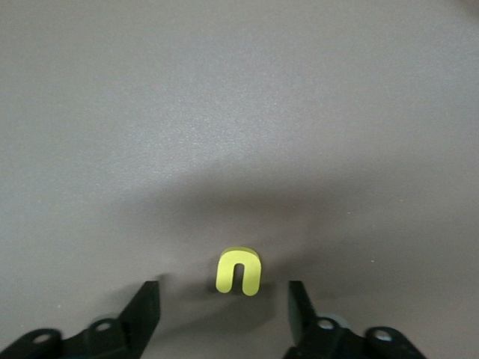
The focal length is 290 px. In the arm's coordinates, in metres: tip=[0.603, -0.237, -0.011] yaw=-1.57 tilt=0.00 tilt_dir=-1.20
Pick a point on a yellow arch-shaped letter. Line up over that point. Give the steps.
Yellow arch-shaped letter: at (239, 258)
Where the gripper would land: (223, 292)
Gap right in the image ≈ 0.010 m
Gap up in the image ≈ 0.022 m
Image right, in the arm's axes = (cos(yaw), sin(yaw)) = (cos(-1.57), sin(-1.57)) = (0.001, -1.000)
Image up, in the arm's axes = (-sin(yaw), cos(yaw)) = (1.000, 0.001)
Move = gap right × image right + gap up × image up = 0.010 × (0.001, -1.000) + 0.022 × (1.000, 0.001) = (0.022, -0.010) m
New position = tip + move = (0.603, -0.237) + (0.022, -0.010) = (0.625, -0.247) m
Distance to move = √(0.022² + (-0.010)²) = 0.024 m
Lined up already (within 0.02 m)? 0.024 ≥ 0.02, so no
